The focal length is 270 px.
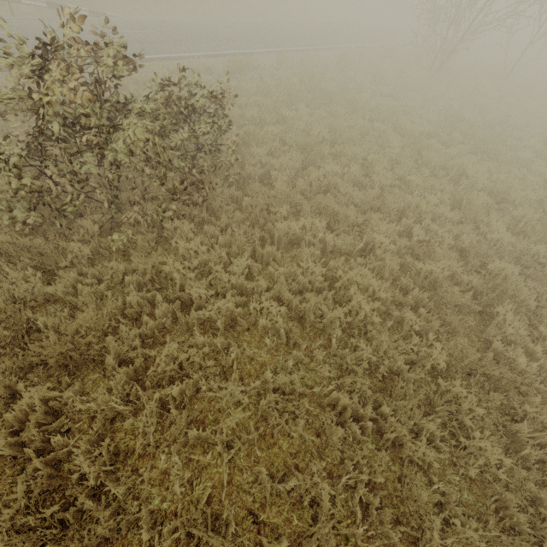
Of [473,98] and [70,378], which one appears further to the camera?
[473,98]

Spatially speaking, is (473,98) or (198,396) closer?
(198,396)

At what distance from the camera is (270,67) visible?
39.7ft

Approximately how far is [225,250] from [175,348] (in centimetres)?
203

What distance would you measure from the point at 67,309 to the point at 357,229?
17.4ft

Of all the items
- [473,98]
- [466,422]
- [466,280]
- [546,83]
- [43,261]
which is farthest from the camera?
[546,83]

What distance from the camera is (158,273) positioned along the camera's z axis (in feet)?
14.7

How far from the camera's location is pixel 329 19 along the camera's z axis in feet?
91.1

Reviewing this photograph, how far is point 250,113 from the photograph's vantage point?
8594 millimetres

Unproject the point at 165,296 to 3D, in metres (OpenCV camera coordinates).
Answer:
(-1.80, 0.38, 4.55)

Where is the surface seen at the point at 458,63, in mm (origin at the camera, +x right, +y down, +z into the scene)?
(12485, -14157, 18453)

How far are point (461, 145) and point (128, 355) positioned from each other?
456 inches

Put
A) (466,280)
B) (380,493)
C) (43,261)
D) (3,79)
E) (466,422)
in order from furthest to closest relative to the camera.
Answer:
(3,79) > (466,280) > (43,261) > (466,422) > (380,493)

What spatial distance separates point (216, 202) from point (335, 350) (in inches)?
149

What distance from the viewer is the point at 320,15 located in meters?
27.0

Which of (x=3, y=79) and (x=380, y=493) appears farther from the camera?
(x=3, y=79)

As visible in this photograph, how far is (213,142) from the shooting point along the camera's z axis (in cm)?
575

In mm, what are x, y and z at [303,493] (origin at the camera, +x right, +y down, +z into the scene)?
(322, 2339, 2906)

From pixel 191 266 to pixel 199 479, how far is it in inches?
112

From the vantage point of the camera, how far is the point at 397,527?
2873 millimetres

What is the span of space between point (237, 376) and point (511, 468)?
3560mm

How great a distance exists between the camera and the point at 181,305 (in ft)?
14.7

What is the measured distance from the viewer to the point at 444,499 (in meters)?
3.16
